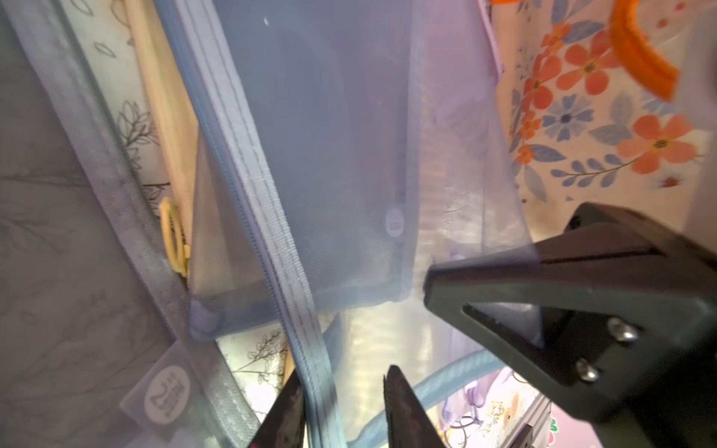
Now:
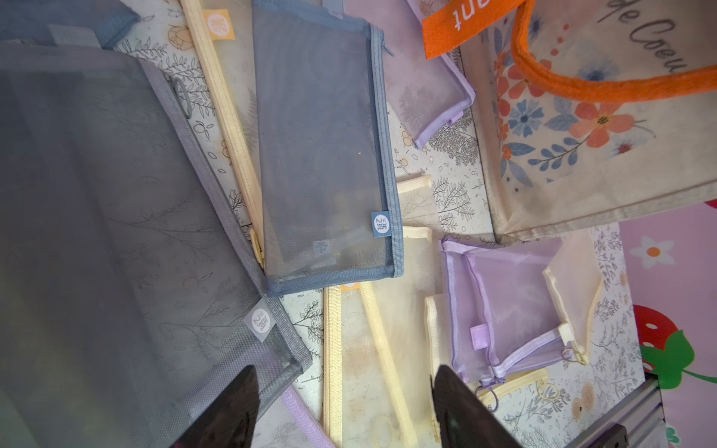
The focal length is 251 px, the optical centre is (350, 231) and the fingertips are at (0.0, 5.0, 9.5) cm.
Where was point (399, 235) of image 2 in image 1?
[413, 237]
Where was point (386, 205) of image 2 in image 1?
[402, 199]
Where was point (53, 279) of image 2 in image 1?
out of view
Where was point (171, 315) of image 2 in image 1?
out of view
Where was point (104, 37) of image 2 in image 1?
out of view
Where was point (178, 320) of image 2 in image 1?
out of view
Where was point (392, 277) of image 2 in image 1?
[395, 300]
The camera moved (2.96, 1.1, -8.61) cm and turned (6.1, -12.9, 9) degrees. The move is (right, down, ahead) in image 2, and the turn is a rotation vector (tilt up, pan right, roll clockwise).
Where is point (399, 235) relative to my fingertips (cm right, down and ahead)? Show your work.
Match in image 1: (413, 237)
Lens distortion: small
Without the rotation = (413, 237) rotated by (-6.1, 12.9, -9) degrees = (481, 250)
Parallax in x = 481 - 399 = 82 px
Pixels from centre = 481 - 350 = 131 px
Depth = (focal length * move right - pixels from centre * move ahead) / parallax = (251 * 2.96 - 131 * (-8.61)) / 82 = (742.96 - (-1127.91)) / 82 = 1870.87 / 82 = 22.8 cm
Right of the camera = (x - centre x) * depth / focal length = (399 - 350) * 22.8 / 251 = 4.5 cm
Down from the camera = (y - centre y) * depth / focal length = (235 - 231) * 22.8 / 251 = 0.4 cm
Offset = (right, down, depth) - fingertips = (4.5, 0.4, 22.8) - (0.0, 5.0, 9.5) = (4.5, -4.6, 13.3) cm
Would the fingertips close on that exact spot? no
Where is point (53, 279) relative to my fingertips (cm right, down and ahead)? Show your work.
Match in image 1: out of view, so can't triangulate
Depth by eye ≈ 14.2 cm
Right of the camera ≈ -16.9 cm
Down from the camera ≈ 2.5 cm
Offset = (right, down, depth) - fingertips = (-16.9, 2.5, 14.2) - (0.0, 5.0, 9.5) = (-16.9, -2.5, 4.7) cm
Would the fingertips close on that exact spot? no
